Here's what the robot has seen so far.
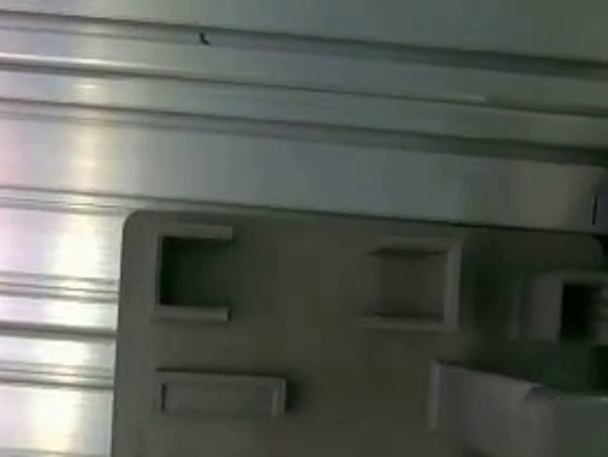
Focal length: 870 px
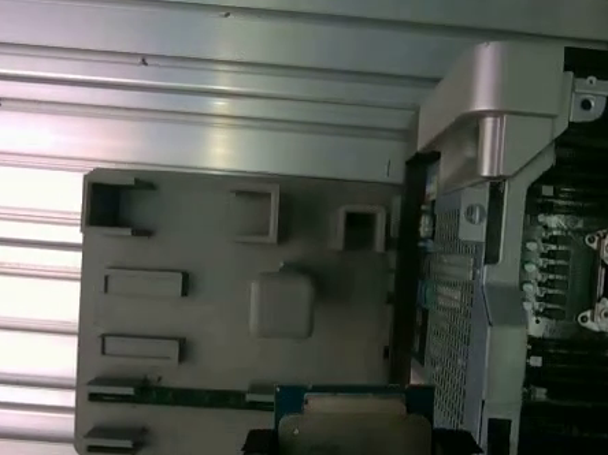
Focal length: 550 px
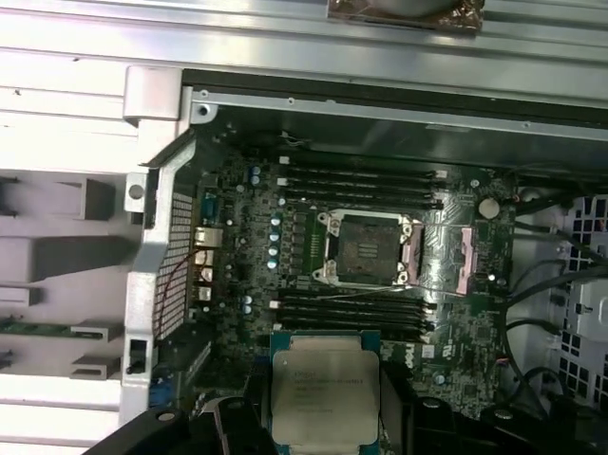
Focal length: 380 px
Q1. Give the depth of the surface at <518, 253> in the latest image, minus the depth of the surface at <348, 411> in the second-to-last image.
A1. 0.233 m.

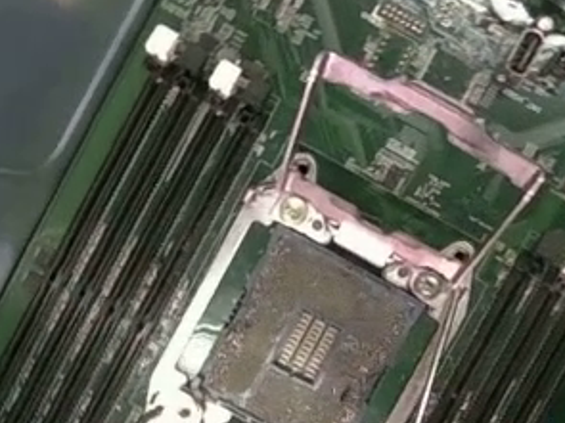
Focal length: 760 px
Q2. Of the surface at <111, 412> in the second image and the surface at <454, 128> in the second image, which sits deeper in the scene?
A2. The surface at <111, 412> in the second image.

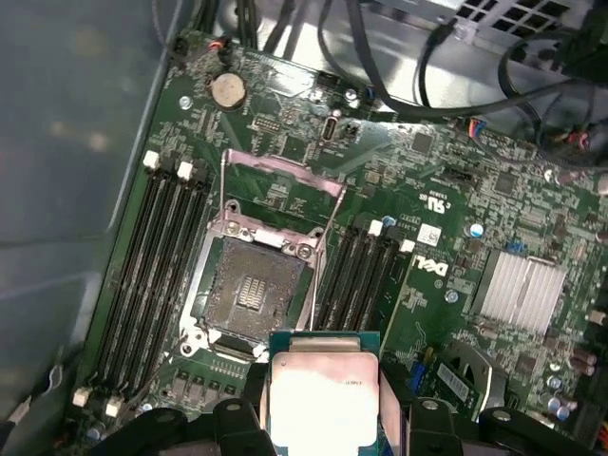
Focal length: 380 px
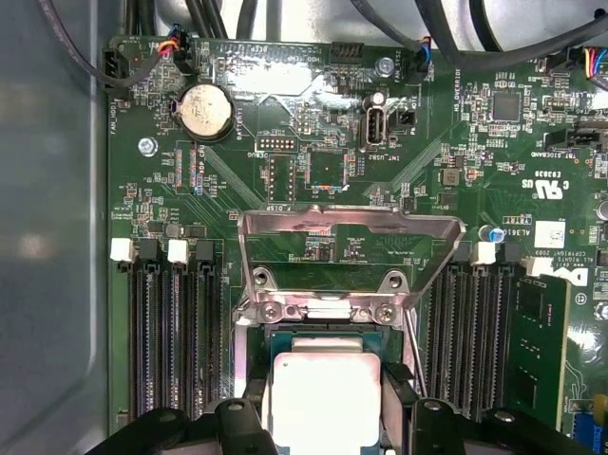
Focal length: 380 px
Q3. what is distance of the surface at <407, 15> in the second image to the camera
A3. About 0.394 m.

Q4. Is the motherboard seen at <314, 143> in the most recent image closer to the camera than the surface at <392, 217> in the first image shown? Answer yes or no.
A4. Yes.

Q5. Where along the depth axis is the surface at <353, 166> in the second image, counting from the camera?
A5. About 0.392 m.

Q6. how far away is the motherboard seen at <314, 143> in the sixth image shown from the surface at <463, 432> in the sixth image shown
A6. About 0.114 m.

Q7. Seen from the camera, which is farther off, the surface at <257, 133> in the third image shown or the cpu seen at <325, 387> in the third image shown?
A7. The surface at <257, 133> in the third image shown.

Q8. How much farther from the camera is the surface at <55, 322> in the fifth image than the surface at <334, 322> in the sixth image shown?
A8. 0.049 m.

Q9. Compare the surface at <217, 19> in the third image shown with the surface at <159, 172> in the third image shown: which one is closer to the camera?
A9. The surface at <159, 172> in the third image shown.

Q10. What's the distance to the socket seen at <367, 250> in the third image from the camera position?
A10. About 0.366 m.

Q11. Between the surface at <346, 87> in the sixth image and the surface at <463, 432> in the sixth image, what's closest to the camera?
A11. The surface at <463, 432> in the sixth image.

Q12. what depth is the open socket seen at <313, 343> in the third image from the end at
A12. About 0.235 m.

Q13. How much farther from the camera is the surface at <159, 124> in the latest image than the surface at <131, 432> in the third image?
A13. 0.059 m.

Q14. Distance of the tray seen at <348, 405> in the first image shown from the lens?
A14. About 0.385 m.

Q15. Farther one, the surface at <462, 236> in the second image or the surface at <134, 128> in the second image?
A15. The surface at <134, 128> in the second image.

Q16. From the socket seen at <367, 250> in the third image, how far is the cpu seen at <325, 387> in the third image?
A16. About 0.228 m.

